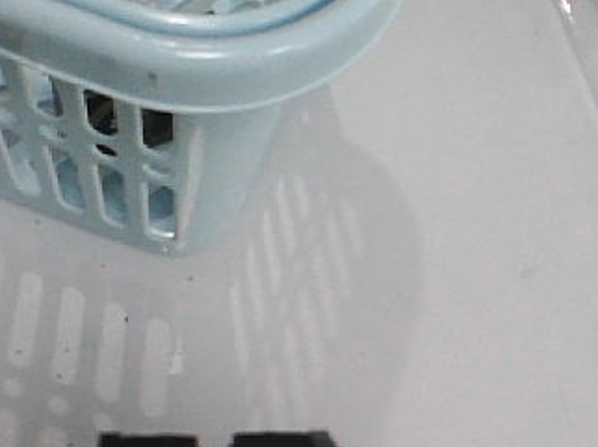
Measure how much further back the surface at (446, 62) is relative to the surface at (28, 212). Report lengths in metres. Answer in JSON.

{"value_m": 0.073}

